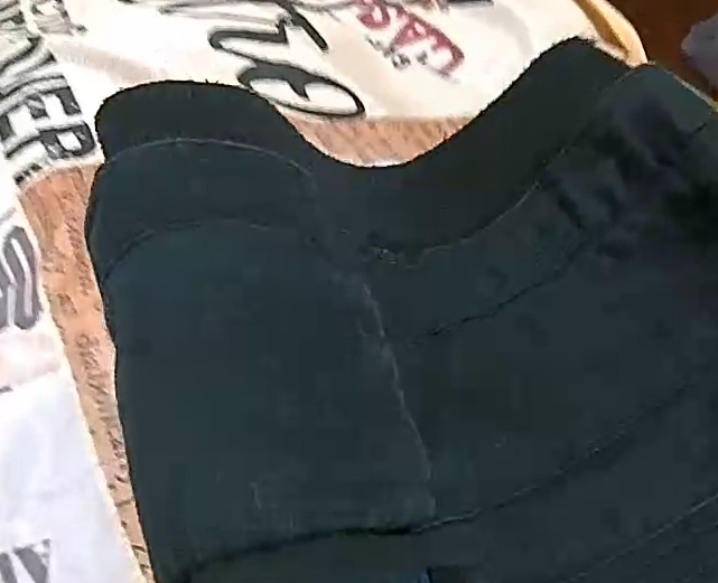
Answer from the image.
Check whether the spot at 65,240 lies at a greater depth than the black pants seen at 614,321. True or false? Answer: true
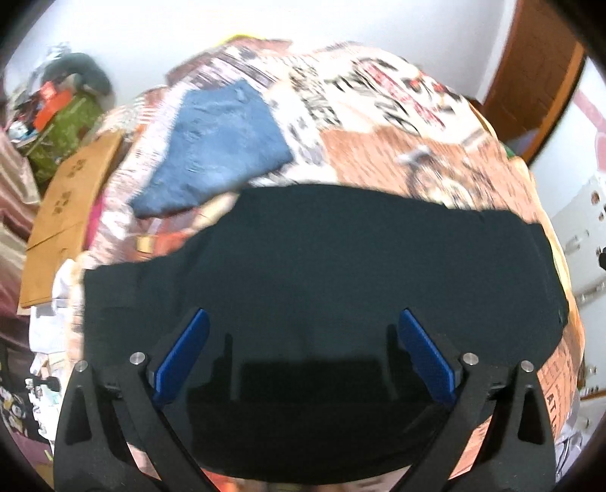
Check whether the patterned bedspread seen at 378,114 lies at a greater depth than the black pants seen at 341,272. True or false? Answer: true
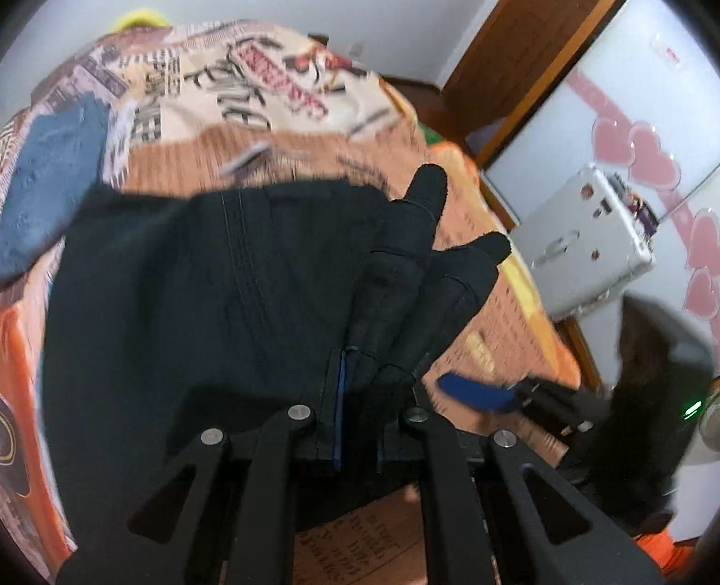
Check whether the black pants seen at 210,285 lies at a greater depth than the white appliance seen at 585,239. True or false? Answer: false
